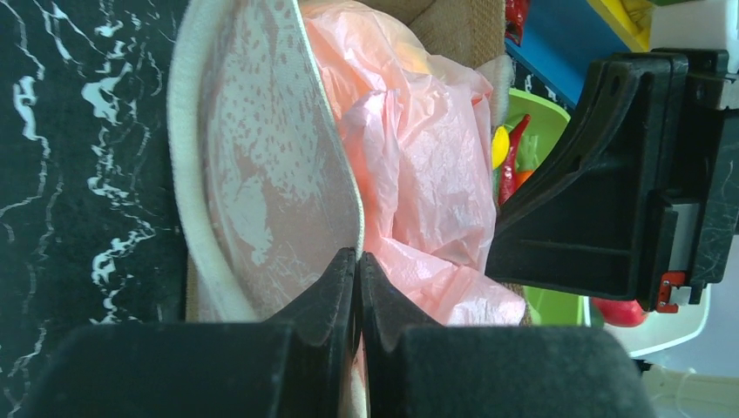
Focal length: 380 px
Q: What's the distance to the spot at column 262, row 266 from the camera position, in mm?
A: about 176 millimeters
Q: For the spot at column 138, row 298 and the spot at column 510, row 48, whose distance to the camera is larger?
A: the spot at column 510, row 48
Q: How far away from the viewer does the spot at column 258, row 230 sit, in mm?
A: about 175 millimeters
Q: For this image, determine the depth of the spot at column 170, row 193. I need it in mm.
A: about 355 millimeters
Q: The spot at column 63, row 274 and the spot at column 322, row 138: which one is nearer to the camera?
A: the spot at column 322, row 138
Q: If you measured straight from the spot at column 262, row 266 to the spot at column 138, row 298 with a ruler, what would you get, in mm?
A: about 236 millimeters
